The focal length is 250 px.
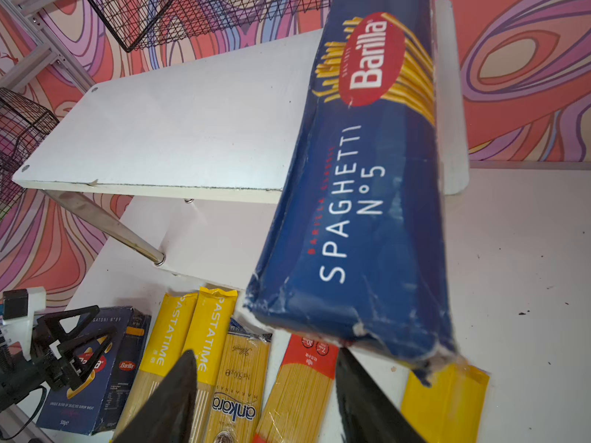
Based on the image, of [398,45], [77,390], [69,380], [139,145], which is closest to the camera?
[398,45]

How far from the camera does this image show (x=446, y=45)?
19.6cm

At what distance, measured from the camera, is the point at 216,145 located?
20.9cm

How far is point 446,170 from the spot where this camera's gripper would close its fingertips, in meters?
0.13

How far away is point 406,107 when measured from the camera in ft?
0.39

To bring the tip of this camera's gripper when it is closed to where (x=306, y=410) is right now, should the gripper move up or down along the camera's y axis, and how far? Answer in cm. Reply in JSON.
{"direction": "down", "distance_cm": 21.4}

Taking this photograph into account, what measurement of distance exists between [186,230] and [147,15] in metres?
0.43

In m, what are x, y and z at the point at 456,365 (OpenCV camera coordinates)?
(0.217, 0.186, 0.376)

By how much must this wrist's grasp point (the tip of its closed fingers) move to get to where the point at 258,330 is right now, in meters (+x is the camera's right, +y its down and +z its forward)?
(-0.060, 0.145, 0.373)

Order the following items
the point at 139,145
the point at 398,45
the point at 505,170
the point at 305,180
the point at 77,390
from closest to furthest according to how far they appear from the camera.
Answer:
the point at 305,180
the point at 398,45
the point at 139,145
the point at 77,390
the point at 505,170

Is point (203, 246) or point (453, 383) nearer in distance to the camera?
point (453, 383)

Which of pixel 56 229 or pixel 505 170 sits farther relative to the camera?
pixel 56 229

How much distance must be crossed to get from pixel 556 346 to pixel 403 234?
463mm

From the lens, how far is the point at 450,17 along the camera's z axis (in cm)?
21.2

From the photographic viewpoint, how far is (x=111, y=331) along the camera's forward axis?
0.38m

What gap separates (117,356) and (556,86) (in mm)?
853

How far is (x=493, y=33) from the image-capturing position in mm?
403

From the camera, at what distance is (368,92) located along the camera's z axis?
129mm

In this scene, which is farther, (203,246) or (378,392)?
(203,246)

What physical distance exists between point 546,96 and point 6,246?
3.720 ft

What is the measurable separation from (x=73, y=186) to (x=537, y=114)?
2.302ft

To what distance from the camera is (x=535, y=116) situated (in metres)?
0.48

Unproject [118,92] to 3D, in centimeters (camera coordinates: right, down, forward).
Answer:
(-26.3, -18.0, 33.4)

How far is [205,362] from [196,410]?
0.07m

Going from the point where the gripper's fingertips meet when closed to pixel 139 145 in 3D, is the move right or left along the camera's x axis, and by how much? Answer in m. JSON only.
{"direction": "left", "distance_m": 0.151}

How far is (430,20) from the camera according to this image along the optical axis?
0.544ft

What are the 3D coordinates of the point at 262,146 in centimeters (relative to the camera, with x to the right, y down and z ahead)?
(-2.8, -5.6, 19.4)
